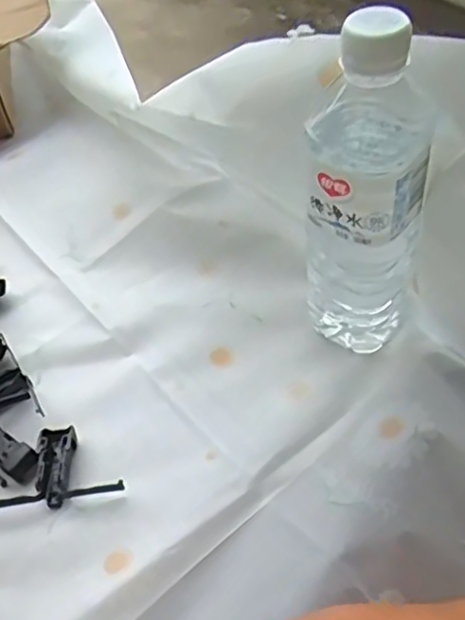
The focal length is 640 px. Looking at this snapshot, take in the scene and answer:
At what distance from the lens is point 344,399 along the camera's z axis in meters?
0.40

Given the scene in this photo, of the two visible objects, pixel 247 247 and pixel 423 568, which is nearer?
pixel 423 568

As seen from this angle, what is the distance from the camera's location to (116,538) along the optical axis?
0.36 metres

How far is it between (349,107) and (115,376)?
8.98 inches

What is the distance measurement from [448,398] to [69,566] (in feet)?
0.78

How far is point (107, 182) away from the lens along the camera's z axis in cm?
56.9

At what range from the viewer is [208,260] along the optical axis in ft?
1.62

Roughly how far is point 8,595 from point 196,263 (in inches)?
10.19

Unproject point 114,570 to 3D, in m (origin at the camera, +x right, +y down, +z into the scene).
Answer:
(-0.064, 0.141, 0.347)

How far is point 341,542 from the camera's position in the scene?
1.058ft

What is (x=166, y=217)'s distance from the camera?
52.4 cm

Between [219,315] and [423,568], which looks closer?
[423,568]

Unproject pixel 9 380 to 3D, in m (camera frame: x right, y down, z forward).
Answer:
(-0.146, 0.047, 0.426)

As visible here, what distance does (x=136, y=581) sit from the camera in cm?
34.1

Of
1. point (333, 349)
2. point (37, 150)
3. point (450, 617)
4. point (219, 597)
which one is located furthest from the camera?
point (37, 150)

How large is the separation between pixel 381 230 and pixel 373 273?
89 mm

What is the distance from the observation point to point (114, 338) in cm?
45.8

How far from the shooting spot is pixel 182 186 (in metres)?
0.54

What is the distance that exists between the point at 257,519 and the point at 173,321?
0.528 ft

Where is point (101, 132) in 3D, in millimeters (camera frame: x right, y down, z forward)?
(-123, -166, 619)

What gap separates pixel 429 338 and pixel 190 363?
16.3cm

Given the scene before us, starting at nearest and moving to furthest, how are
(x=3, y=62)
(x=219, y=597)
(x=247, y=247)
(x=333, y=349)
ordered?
1. (x=219, y=597)
2. (x=333, y=349)
3. (x=247, y=247)
4. (x=3, y=62)

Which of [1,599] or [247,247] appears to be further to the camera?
[247,247]
